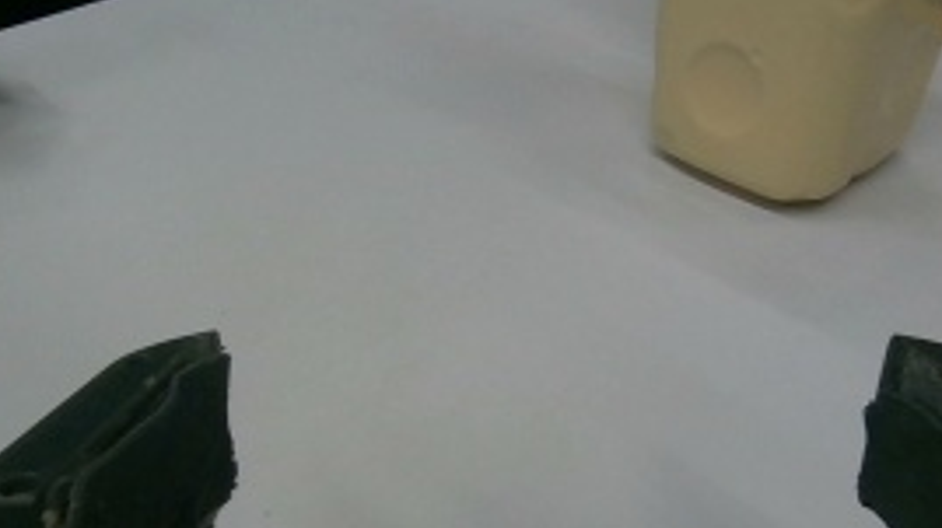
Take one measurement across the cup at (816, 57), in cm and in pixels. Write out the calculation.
Actual span ≈ 9.7 cm
Opposite edges: (656, 57), (936, 57)
Span in pixels = 936 - 656 = 280 px
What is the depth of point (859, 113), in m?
0.255
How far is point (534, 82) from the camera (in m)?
0.377
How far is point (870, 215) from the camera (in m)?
0.276
